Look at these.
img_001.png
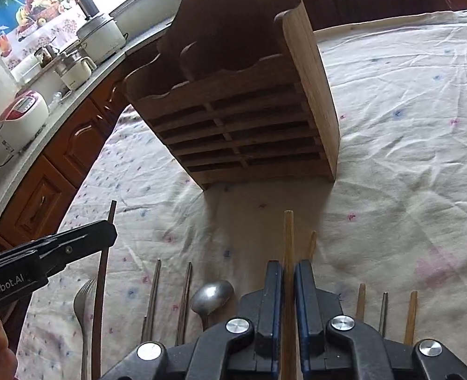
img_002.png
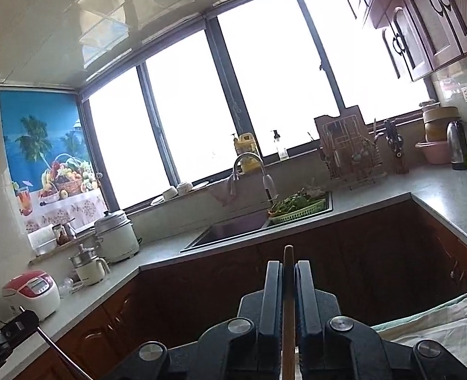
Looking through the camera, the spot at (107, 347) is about 110.4 cm away.
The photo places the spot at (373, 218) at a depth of 108.7 cm.
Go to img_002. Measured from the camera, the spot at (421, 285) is 106.3 cm away.
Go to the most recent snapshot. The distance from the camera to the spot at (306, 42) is 174.0 cm.
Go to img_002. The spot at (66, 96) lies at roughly 215.3 cm from the camera.
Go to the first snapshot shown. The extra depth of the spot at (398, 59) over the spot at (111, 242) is 11.0 cm.
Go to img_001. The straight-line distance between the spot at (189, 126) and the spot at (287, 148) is 8.3 cm.
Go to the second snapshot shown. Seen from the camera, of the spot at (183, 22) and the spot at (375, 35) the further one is the spot at (183, 22).
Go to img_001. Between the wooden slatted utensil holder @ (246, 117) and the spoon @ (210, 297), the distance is 13.4 cm.
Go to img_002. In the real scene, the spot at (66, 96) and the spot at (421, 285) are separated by 289.3 cm, point to point.
